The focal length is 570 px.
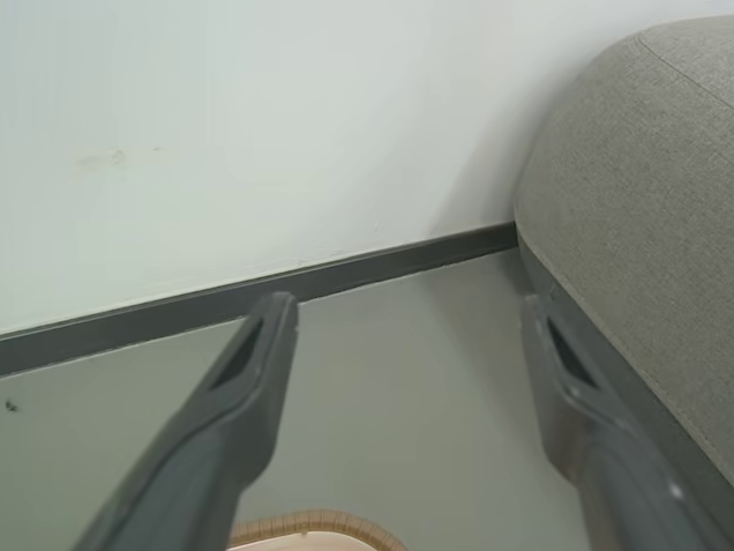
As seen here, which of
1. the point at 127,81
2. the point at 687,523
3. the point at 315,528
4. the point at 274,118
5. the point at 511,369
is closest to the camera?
the point at 687,523

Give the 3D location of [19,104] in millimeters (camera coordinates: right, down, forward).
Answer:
(-232, -115, 390)

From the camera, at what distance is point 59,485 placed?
0.461 meters

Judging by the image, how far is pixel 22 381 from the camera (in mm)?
519

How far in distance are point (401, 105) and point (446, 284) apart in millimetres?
242

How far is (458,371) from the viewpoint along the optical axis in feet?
1.948

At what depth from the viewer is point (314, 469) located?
498mm

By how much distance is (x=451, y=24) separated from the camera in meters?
0.476

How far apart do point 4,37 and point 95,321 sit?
0.267 m

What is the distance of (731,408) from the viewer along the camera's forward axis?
0.393 meters

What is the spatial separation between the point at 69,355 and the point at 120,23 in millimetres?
312

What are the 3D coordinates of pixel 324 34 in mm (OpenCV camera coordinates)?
(-29, -187, 439)

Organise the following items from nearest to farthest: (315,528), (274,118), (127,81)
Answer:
(315,528) < (127,81) < (274,118)

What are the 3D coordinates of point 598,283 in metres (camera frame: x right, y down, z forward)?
(0.214, 0.007, 0.495)

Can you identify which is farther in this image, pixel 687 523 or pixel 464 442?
pixel 464 442

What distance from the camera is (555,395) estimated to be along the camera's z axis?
0.281ft

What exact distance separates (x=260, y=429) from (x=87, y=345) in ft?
1.720

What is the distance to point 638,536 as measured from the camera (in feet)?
0.207

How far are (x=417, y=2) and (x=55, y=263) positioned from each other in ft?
1.217

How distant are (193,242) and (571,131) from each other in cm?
36.3

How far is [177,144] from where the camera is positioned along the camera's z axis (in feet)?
1.496

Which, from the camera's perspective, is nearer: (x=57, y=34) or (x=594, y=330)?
(x=57, y=34)

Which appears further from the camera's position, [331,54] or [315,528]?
[331,54]
